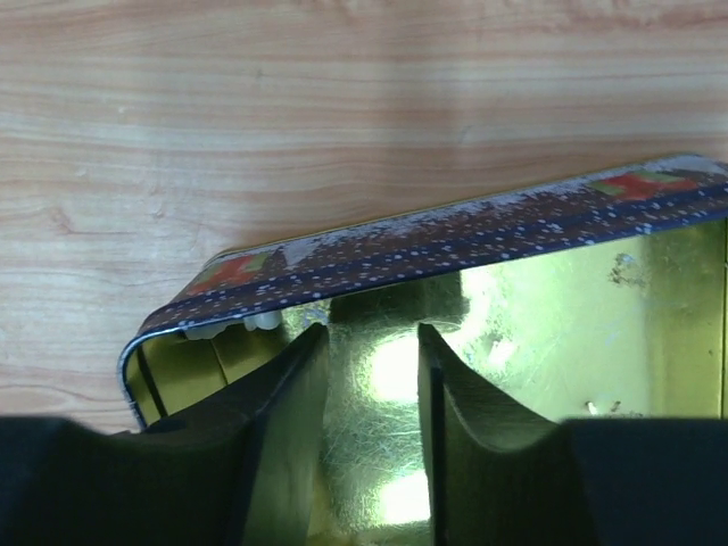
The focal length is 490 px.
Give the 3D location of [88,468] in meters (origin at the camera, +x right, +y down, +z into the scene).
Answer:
(-0.021, 0.015, 0.037)

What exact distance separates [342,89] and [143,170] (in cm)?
6.5

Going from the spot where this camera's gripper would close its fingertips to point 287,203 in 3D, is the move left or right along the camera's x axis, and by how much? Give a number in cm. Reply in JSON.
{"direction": "left", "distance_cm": 2.6}

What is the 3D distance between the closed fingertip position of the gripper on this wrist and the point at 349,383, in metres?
0.03

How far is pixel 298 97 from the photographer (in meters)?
0.14

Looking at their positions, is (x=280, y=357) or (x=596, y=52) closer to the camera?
(x=280, y=357)

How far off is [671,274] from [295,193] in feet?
0.40

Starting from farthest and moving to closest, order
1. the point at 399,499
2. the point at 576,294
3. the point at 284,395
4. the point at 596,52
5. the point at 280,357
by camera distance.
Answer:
the point at 399,499 > the point at 576,294 > the point at 596,52 > the point at 280,357 > the point at 284,395

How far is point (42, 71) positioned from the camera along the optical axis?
0.464 ft

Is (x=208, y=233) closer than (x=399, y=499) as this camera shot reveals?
Yes

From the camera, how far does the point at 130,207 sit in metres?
0.15

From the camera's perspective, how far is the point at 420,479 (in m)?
0.18

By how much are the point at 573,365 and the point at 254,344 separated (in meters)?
0.11

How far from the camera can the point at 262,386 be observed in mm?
94

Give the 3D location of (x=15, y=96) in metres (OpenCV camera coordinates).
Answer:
(-0.099, -0.051, 0.144)

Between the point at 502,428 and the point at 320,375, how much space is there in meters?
0.06

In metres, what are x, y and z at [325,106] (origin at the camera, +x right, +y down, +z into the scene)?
(-0.011, -0.049, 0.143)

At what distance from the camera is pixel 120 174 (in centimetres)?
15.1

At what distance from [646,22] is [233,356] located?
16.0 cm

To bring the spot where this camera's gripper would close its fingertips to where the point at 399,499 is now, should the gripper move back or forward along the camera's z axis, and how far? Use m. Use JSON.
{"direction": "forward", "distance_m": 0.039}

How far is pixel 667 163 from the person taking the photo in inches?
5.37

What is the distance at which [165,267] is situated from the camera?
0.16 m

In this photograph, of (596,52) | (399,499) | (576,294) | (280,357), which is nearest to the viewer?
(280,357)

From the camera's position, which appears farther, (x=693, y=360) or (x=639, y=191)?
(x=693, y=360)

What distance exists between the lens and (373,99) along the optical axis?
142mm

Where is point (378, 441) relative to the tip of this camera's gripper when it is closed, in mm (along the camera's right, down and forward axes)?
(3, 43, 30)

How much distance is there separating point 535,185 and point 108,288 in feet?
0.46
